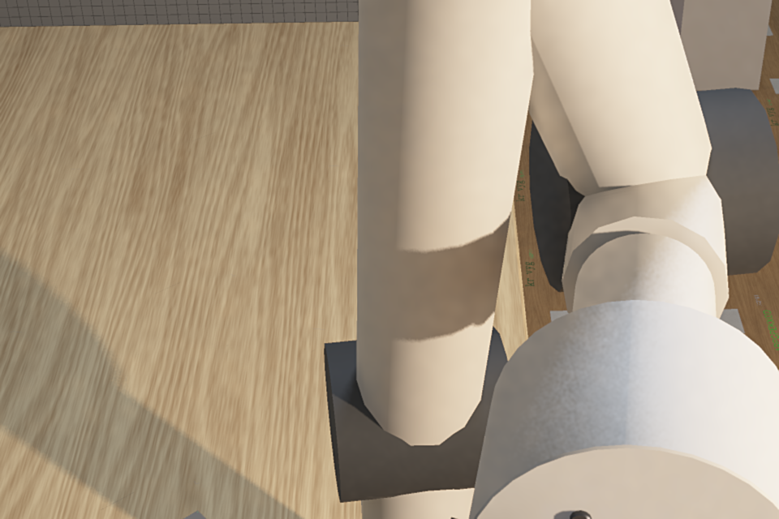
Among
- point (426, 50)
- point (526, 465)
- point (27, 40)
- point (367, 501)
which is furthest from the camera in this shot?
point (27, 40)

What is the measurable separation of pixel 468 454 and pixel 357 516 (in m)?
0.212

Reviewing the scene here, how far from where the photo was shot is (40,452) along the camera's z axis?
2.610ft

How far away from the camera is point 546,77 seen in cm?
38.8

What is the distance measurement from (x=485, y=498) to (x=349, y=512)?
0.449 metres

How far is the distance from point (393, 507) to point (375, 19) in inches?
10.70

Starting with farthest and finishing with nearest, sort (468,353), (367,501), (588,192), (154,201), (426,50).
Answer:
1. (154,201)
2. (367,501)
3. (468,353)
4. (588,192)
5. (426,50)

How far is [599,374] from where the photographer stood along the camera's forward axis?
0.323 metres

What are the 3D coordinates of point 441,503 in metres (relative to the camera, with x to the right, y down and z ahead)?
(0.021, 0.102, 0.579)

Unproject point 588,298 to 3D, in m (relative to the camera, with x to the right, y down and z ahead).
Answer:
(0.057, 0.011, 0.400)

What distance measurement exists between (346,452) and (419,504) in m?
0.049

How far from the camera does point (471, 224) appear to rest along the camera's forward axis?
16.80 inches

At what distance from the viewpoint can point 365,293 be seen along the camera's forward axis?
48.0 centimetres

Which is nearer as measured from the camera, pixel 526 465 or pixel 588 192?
pixel 526 465

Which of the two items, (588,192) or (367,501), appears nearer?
(588,192)

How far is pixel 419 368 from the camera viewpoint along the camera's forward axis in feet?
1.631

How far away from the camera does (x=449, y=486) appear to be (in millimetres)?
565

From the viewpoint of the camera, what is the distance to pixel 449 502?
22.84 inches

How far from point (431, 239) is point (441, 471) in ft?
0.510

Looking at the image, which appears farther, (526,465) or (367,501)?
(367,501)

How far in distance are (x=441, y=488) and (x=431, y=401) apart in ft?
0.210

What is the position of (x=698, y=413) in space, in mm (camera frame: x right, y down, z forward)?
(68, 34, 309)

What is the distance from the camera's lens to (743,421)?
12.37 inches
